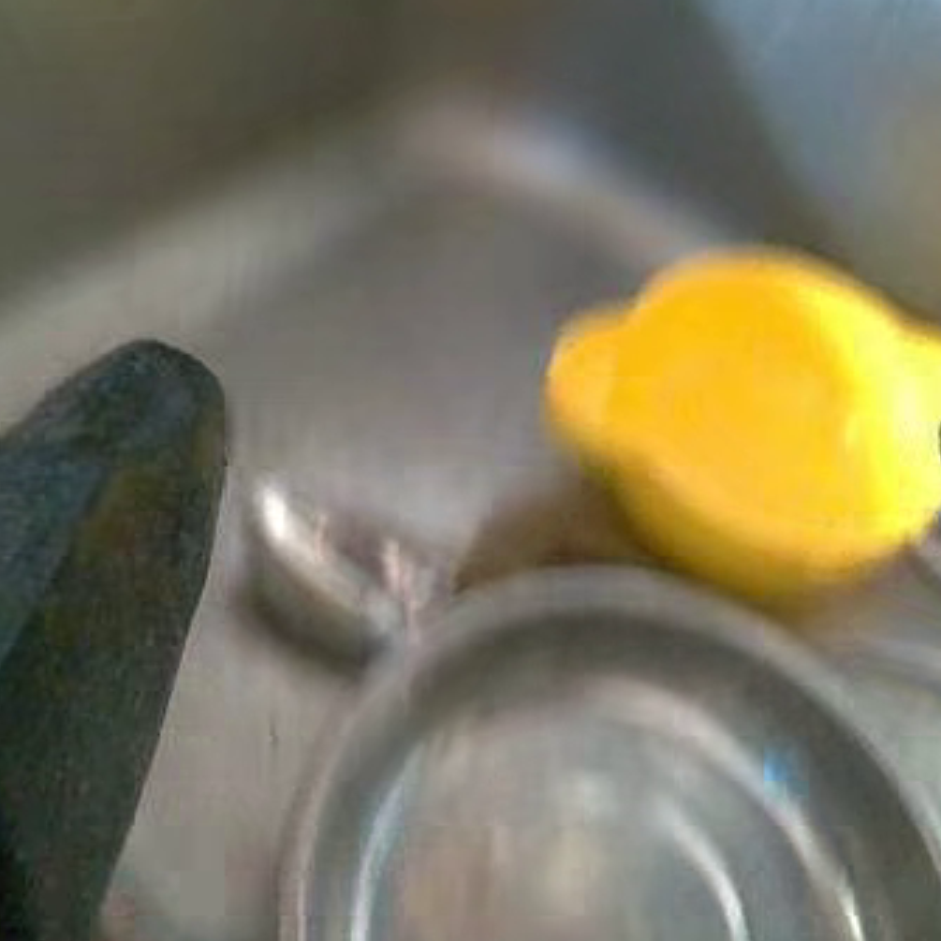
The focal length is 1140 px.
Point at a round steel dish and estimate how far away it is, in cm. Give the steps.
Location: (633, 852)
Endpoints: (310, 785), (903, 785)
Apparent span = 903 - 310 = 593 px
True span ≈ 14.6 cm
Distance from the camera = focal length * true span / apparent span = 1140 * 14.6 / 593 = 28.1 cm
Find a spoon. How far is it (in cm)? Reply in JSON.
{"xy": [318, 571], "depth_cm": 30.6}
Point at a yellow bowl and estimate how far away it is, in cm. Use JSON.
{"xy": [762, 403], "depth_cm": 34.8}
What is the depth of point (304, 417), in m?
0.35
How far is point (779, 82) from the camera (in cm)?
36.5
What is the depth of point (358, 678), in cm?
31.3
